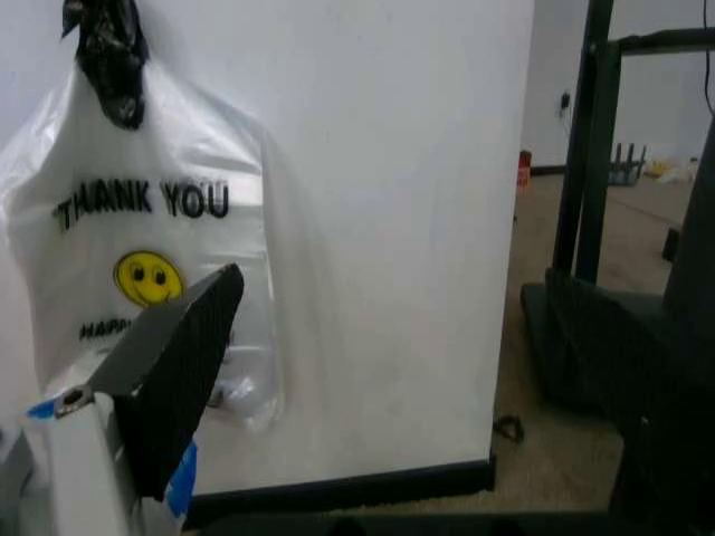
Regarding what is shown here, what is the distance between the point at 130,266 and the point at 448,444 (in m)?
0.536

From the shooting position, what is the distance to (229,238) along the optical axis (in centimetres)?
44.2

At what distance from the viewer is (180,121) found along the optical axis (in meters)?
0.427

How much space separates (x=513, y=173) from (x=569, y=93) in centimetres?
264.4

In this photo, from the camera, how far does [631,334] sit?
0.279 feet

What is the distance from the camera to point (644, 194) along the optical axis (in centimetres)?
222.6

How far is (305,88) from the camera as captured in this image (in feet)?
1.495

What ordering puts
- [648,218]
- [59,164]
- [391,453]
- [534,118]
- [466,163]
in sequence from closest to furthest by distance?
[59,164] < [466,163] < [391,453] < [648,218] < [534,118]

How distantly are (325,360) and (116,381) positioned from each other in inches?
19.51

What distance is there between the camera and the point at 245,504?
2.014 feet

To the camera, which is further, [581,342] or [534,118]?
[534,118]

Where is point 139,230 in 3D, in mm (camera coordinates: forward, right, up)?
(466, -276, 40)

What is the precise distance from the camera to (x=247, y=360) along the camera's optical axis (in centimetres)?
47.7

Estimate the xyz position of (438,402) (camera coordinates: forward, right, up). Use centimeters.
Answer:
(60.1, 14.1, -16.2)

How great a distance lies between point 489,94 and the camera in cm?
47.8

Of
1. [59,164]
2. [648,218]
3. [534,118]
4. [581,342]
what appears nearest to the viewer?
[581,342]

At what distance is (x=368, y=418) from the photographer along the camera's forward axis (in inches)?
23.45

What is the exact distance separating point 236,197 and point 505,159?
1.188 feet

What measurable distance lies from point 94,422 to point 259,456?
0.582 meters

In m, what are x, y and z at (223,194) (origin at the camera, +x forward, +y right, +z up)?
(0.433, -0.154, 0.069)

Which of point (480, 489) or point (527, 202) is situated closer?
point (480, 489)

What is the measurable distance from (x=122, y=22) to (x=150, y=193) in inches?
5.61

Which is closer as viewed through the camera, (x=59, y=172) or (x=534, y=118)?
(x=59, y=172)
